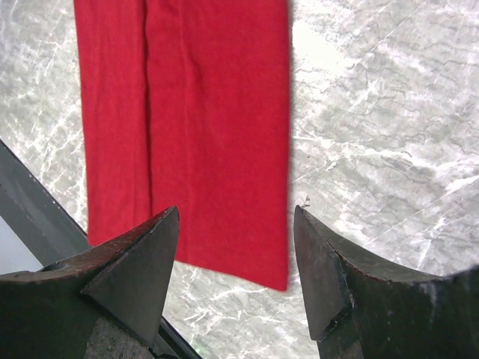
[request] Is the gap between the fingertips and the cloth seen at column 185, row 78 smaller than 10 in? Reply YES or NO.
[reply] YES
